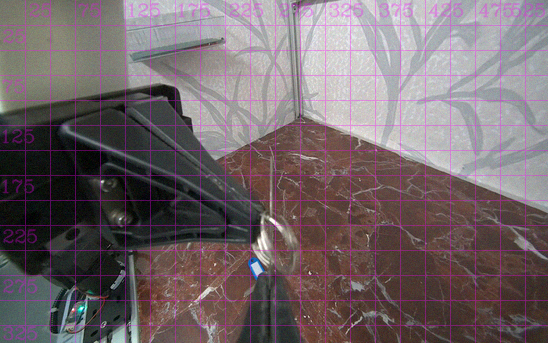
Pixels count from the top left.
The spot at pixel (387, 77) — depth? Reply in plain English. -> Maybe 53.5 centimetres.
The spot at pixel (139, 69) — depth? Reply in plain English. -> About 53.7 centimetres.
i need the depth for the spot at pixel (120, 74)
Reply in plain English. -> Close to 9.8 centimetres.
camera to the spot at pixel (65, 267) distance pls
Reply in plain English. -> Roughly 30.2 centimetres from the viewpoint.
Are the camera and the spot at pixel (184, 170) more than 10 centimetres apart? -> Nope.
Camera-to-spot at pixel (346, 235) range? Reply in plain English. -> Its depth is about 39.5 centimetres.
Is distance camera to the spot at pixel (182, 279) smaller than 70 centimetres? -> Yep.
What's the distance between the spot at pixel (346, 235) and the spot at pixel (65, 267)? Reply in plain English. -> Roughly 48.8 centimetres in a straight line.
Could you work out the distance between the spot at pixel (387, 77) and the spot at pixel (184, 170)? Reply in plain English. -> Around 63.7 centimetres, point to point.
